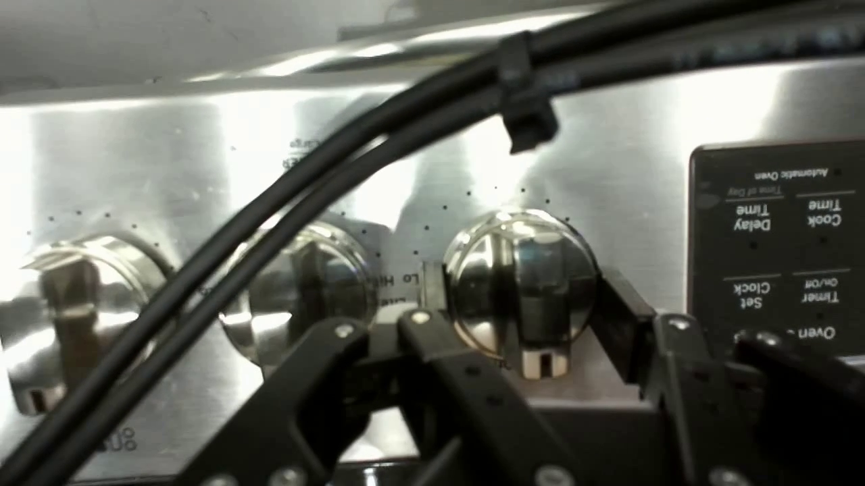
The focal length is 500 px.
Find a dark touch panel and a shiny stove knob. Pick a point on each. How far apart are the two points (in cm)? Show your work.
Dark touch panel: pixel (763, 236), depth ≈ 17.5 cm
Shiny stove knob: pixel (520, 283), depth ≈ 14.2 cm
Gap in the image plane ≈ 9.3 cm
Depth gap = 17.5 - 14.2 = 3.3 cm
Total distance = √(gap in the image plane² + depth gap²) = √(9.3² + 3.3²) = 9.9 cm
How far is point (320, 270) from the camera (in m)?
0.15
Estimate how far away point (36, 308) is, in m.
0.14
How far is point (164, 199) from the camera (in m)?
0.17
